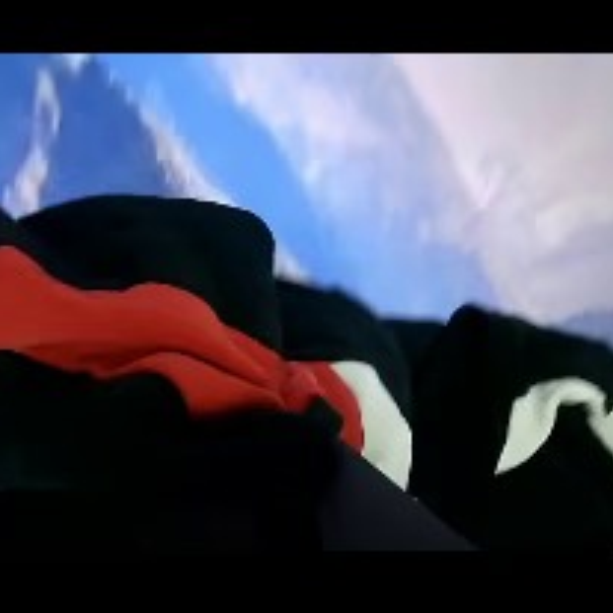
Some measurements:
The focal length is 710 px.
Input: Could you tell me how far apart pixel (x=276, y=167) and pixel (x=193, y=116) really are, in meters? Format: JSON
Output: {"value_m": 0.059}
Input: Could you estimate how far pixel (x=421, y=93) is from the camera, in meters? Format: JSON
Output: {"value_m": 0.498}
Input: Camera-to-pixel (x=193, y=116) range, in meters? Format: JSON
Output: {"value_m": 0.393}
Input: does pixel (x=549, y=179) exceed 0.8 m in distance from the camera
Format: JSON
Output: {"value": false}
